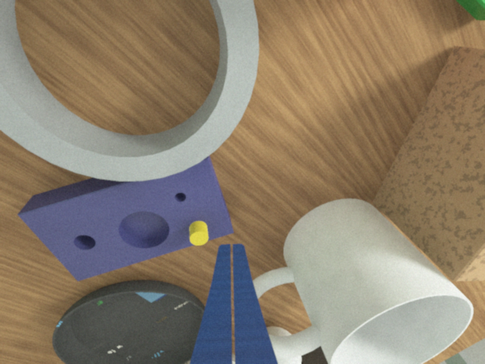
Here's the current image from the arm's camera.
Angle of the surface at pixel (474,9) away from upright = 0 degrees
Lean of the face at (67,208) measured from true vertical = 90 degrees
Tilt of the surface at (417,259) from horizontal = 90 degrees
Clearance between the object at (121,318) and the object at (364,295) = 31 mm
